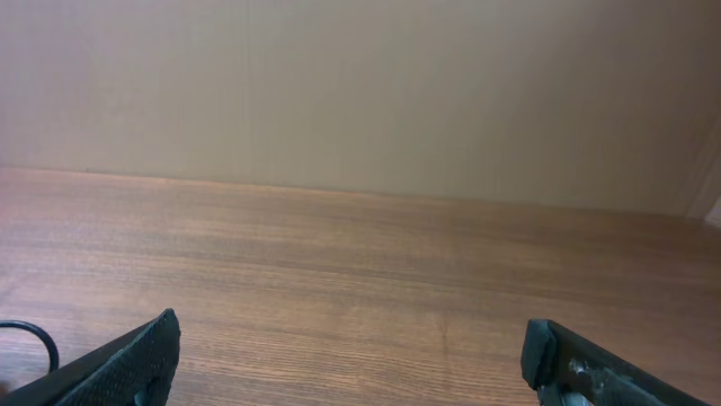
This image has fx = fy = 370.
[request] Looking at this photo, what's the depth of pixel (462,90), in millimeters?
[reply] 553 mm, roughly.
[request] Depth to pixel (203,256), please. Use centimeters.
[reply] Maybe 44.1 cm.
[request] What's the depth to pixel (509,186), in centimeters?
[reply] It's 61.5 cm away.
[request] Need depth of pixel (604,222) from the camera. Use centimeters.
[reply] Approximately 57.1 cm.
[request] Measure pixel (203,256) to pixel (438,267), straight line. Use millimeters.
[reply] 285 mm
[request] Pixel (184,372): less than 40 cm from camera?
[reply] yes
